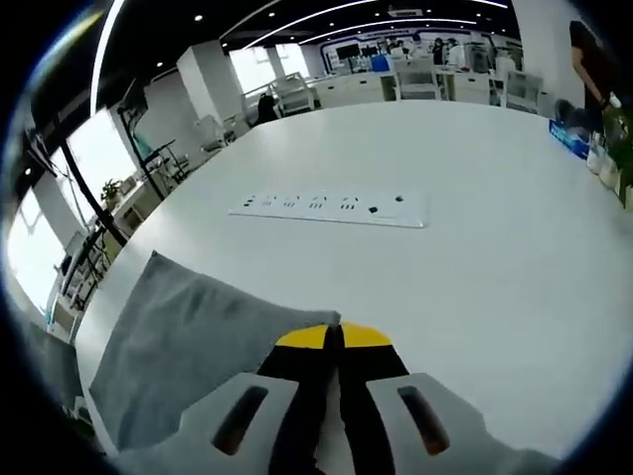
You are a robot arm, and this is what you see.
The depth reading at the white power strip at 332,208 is 26 centimeters.
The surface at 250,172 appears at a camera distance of 43 centimeters.
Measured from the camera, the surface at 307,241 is 23 centimeters away.
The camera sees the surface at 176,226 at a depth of 38 centimeters.
